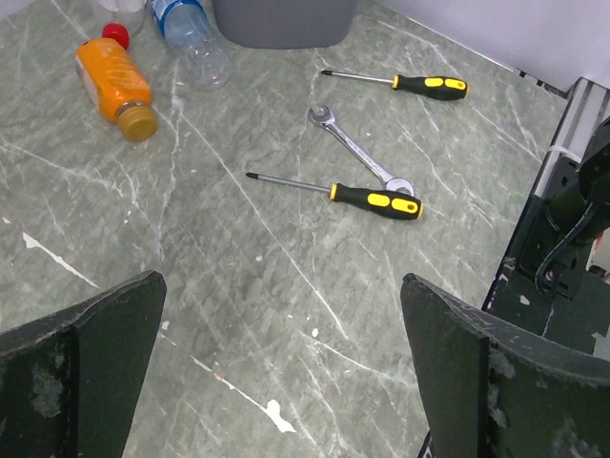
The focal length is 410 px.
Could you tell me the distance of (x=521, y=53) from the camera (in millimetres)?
670

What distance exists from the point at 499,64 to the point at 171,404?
652 millimetres

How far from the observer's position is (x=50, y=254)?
39.9cm

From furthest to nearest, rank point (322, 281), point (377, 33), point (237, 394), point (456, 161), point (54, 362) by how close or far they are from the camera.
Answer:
point (377, 33) → point (456, 161) → point (322, 281) → point (237, 394) → point (54, 362)

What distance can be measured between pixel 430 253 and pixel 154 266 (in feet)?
0.97

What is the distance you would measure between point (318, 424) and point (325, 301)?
0.11 metres

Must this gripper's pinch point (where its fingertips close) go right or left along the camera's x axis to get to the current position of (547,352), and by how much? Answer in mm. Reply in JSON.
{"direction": "right", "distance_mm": 55}

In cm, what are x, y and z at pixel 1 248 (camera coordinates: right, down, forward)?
(-29.8, 1.9, 39.5)

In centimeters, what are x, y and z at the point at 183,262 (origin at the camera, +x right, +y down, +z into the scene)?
(-12.3, 3.4, 41.4)

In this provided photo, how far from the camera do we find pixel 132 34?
1.831 ft

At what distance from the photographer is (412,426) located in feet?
1.22

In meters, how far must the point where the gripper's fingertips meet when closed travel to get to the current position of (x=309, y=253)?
0.29

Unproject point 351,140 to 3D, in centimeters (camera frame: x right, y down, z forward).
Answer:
(5.8, -11.1, 52.0)

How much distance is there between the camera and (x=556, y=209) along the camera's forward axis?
477mm

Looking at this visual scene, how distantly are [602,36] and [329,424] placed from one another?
650mm

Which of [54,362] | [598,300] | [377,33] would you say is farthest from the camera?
[377,33]

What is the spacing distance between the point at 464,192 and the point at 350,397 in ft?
0.94

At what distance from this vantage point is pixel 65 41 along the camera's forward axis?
536 mm

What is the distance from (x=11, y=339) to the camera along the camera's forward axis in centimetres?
8.3

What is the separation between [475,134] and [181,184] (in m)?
0.39

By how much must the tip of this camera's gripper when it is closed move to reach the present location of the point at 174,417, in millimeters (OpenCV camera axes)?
(-103, 143, 199)

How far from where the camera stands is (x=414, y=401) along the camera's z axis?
0.38 meters

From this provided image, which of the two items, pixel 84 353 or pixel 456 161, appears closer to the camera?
pixel 84 353

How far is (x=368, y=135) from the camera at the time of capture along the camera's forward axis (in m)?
0.53

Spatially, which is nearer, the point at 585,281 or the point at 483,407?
the point at 483,407

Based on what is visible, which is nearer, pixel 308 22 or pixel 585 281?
pixel 585 281

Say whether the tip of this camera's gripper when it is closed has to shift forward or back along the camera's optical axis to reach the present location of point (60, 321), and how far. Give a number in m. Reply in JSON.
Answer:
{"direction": "back", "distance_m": 0.055}
